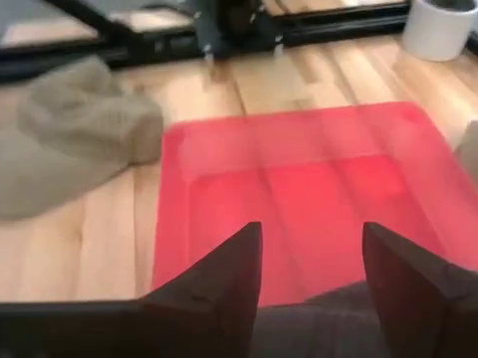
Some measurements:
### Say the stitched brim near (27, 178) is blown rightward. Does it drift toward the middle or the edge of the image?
the middle

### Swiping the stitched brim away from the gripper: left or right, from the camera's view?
left

